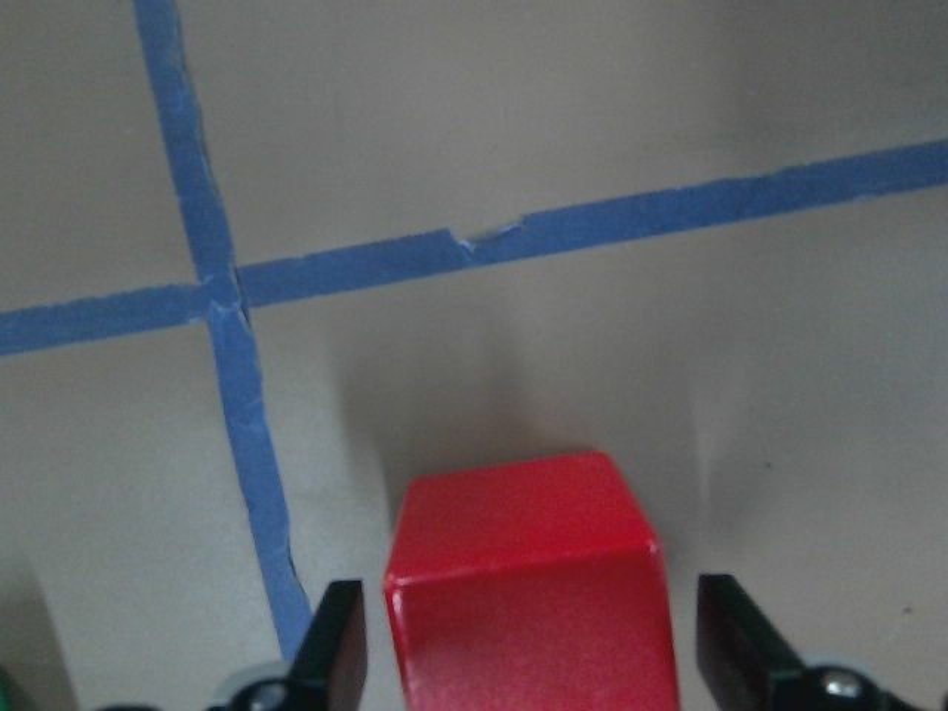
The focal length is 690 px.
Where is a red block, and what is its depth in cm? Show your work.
Location: (528, 596)
Edge pixels: (388, 607), (664, 578)
Size in the image = sqrt((664 - 388)**2 + (607 - 578)**2) = 278 px
Physical size ~ 4.8 cm
Depth = focal length * physical size / size in the image = 690 * 4.8 / 278 = 11.9 cm
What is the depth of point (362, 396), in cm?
16.3
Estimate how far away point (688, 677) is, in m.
0.109
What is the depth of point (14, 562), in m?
0.171
